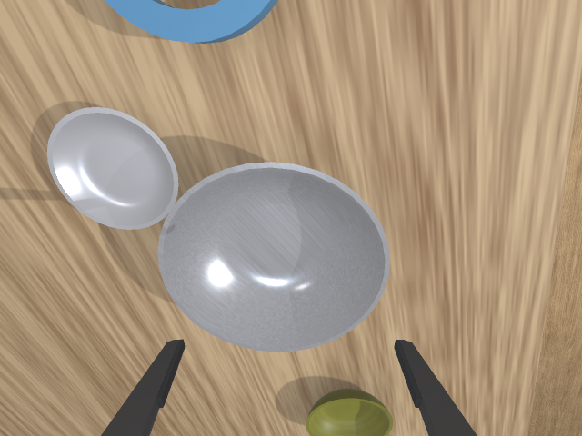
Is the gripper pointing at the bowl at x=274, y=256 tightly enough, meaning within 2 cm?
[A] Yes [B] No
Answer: [B] No
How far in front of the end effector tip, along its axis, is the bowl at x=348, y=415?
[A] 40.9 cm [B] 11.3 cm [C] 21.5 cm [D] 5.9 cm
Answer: [B] 11.3 cm
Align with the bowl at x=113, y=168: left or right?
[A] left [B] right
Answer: [A] left
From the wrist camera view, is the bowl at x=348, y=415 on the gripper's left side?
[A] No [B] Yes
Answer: [A] No
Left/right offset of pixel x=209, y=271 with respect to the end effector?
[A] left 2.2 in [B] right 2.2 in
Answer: [A] left 2.2 in
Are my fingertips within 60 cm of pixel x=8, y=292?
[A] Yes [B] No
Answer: [A] Yes
